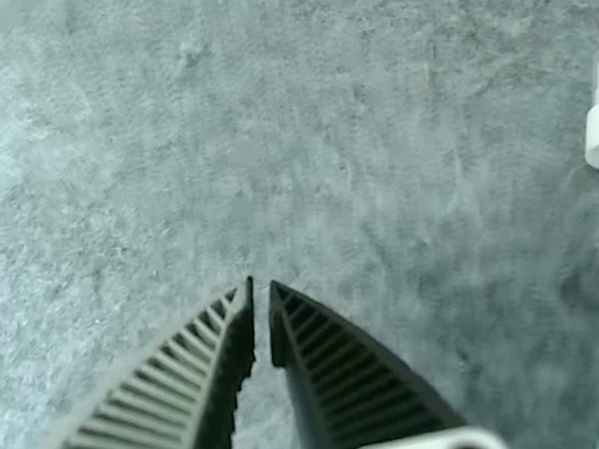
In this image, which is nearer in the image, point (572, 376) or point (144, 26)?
point (572, 376)

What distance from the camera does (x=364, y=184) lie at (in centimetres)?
18.8

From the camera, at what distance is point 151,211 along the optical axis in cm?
20.2

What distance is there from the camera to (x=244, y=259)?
7.49 inches

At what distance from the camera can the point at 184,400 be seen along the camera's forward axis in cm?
9.2

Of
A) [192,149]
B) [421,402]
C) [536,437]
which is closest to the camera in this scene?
[421,402]

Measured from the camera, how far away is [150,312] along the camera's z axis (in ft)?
0.625

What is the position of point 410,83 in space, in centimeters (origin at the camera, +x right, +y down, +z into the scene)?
(4.0, -5.0, 19.4)

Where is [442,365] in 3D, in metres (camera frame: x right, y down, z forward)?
(0.042, 0.042, 0.165)

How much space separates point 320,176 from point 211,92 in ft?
0.188

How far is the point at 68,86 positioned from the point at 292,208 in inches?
4.44

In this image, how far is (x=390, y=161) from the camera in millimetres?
188

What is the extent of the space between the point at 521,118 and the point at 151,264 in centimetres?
13.6

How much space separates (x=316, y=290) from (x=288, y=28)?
0.340 feet

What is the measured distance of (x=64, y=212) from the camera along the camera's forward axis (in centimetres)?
21.2

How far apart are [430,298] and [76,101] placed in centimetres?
16.0

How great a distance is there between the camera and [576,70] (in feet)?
0.596

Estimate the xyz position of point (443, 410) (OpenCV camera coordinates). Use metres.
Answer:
(0.023, 0.029, 0.087)

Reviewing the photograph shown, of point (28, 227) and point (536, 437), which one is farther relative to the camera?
point (28, 227)

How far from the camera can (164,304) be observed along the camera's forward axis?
7.50 inches

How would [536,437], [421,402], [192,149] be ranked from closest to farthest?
1. [421,402]
2. [536,437]
3. [192,149]

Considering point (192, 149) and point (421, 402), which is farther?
point (192, 149)
